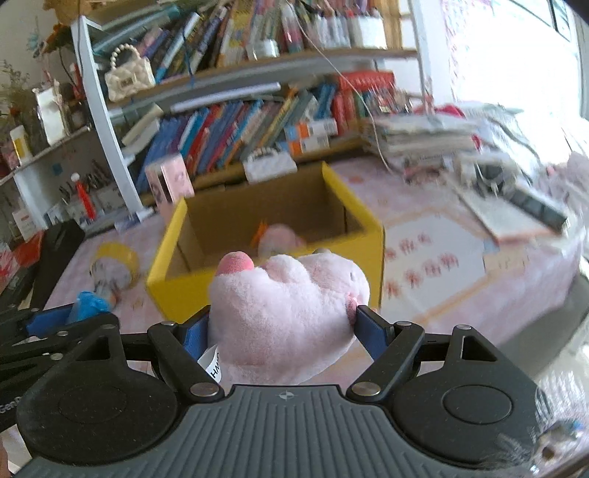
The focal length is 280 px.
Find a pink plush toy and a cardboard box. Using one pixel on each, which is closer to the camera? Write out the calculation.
Pink plush toy: pixel (281, 319), depth ≈ 10.9 cm
Cardboard box: pixel (211, 224), depth ≈ 44.9 cm
Depths: 10.9 < 44.9
Closer to the camera: pink plush toy
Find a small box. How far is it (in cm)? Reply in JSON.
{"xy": [299, 146], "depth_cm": 74.2}
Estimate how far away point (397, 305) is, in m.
0.32
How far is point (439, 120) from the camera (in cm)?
55.9
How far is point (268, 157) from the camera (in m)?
0.69
